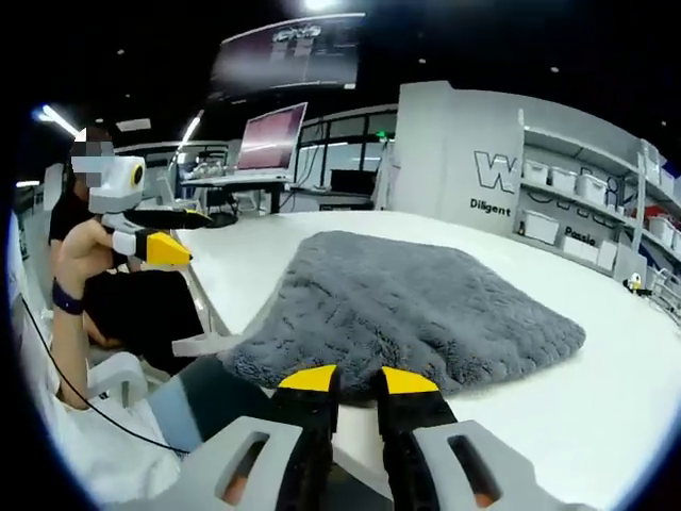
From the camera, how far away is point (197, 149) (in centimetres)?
408.1

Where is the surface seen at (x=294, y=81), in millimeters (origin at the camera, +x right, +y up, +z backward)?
(-186, 573, -506)

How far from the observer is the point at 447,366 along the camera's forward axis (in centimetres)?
13.1

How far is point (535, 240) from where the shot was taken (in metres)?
1.699

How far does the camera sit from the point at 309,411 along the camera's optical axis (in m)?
0.068

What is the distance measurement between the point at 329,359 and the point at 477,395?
0.325 ft

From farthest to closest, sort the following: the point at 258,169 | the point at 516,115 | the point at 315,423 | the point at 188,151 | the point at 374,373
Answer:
the point at 188,151 → the point at 516,115 → the point at 258,169 → the point at 374,373 → the point at 315,423

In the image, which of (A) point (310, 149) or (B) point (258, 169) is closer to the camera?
(B) point (258, 169)

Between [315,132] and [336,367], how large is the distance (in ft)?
17.709

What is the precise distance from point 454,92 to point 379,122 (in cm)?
162.6

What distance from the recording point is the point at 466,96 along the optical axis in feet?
6.832

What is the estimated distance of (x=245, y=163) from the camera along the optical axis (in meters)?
0.710

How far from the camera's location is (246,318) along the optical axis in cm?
17.0

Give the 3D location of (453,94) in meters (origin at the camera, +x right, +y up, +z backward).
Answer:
(1.359, 2.338, -2.173)

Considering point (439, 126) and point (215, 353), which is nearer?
point (215, 353)

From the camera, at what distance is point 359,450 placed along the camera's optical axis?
0.079 meters

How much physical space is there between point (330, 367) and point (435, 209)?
2.847 metres

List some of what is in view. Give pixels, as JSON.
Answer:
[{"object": "grey towel", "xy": [410, 303]}]
